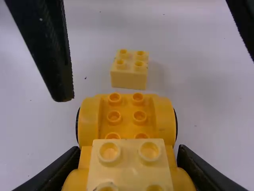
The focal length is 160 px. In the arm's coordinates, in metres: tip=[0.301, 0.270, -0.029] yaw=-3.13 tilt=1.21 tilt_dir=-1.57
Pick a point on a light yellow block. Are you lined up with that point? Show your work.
Light yellow block: pixel (129, 78)
Going straight down, the gripper lands at: (128, 154)
Error right in the image ≈ 0.001 m
Error up in the image ≈ 0.068 m
Image right, in the arm's axes = (cos(yaw), sin(yaw)) = (cos(-3.13), sin(-3.13)) = (-1.000, -0.012)
Image up, in the arm's axes = (-sin(yaw), cos(yaw)) = (0.012, -1.000)
Move = error right * image right + error up * image up = 0.001 * (-1.000, -0.012) + 0.068 * (0.012, -1.000) = (0.000, -0.068) m
Target = tip + move = (0.301, 0.270) + (0.000, -0.068) = (0.301, 0.202) m
Length of the move = sqrt(0.000^2 + (-0.068)^2) = 0.068 m
Lined up (within 0.02 m)? 0.068 >= 0.02, so no
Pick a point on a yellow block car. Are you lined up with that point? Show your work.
Yellow block car: pixel (127, 121)
Going straight down, the gripper lands at: (128, 154)
Error right in the image ≈ -0.001 m
Error up in the image ≈ 0.015 m
Image right, in the arm's axes = (cos(yaw), sin(yaw)) = (cos(-3.13), sin(-3.13)) = (-1.000, -0.012)
Image up, in the arm's axes = (-sin(yaw), cos(yaw)) = (0.012, -1.000)
Move = error right * image right + error up * image up = -0.001 * (-1.000, -0.012) + 0.015 * (0.012, -1.000) = (0.001, -0.015) m
Target = tip + move = (0.301, 0.270) + (0.001, -0.015) = (0.302, 0.255) m
Length of the move = sqrt(0.001^2 + (-0.015)^2) = 0.015 m
Lined up (within 0.02 m)? 0.015 < 0.02, so yes
